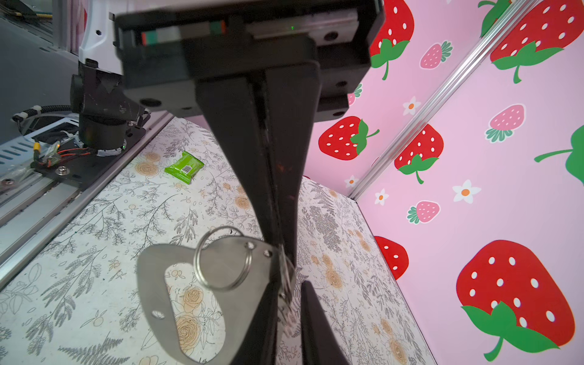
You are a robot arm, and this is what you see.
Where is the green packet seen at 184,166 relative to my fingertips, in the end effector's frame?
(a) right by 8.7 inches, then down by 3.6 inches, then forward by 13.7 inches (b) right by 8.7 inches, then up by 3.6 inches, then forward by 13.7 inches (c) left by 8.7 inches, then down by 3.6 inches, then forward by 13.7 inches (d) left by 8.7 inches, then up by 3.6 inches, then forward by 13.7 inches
c
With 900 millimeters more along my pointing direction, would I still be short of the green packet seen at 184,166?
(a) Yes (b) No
b
